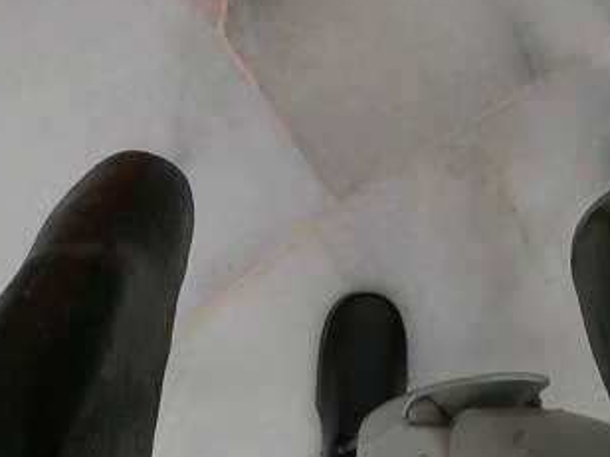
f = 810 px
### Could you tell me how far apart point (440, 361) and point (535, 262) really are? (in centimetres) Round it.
11 centimeters

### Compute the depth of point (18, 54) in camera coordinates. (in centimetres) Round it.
65 centimeters

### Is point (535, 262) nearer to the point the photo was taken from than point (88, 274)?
no

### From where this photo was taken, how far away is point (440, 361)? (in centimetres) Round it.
66 centimeters

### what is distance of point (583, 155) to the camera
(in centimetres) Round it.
66 centimeters

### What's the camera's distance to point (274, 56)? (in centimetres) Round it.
66 centimeters

